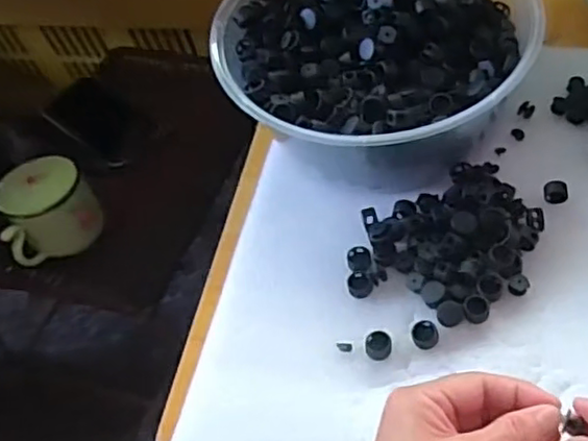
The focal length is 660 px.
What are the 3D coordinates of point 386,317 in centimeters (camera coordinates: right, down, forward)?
(6.6, 6.8, 46.1)

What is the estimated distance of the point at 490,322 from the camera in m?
0.44

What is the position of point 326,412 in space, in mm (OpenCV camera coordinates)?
(24, 124, 436)

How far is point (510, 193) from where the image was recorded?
19.14 inches

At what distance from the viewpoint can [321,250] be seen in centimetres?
49.6

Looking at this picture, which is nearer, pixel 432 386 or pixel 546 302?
pixel 432 386

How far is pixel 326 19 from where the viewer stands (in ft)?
1.76

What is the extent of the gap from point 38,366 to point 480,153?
2.813 ft

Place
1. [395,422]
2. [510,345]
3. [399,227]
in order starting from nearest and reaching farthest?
[395,422]
[510,345]
[399,227]

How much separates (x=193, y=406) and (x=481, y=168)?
27.4cm

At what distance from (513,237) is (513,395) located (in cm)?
13.6

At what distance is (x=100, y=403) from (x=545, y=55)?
82.5 centimetres

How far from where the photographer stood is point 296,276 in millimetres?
491

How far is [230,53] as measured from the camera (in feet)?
1.78

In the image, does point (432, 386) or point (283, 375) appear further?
point (283, 375)

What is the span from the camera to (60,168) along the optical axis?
79.0cm

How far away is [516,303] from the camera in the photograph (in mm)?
445

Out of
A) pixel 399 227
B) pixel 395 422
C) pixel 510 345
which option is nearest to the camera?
pixel 395 422

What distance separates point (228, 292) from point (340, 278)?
8.4 cm

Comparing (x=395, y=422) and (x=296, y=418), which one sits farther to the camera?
(x=296, y=418)

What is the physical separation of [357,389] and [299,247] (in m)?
0.12

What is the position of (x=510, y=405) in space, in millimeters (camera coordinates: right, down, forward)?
(120, 102, 354)

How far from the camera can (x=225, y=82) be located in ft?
1.66
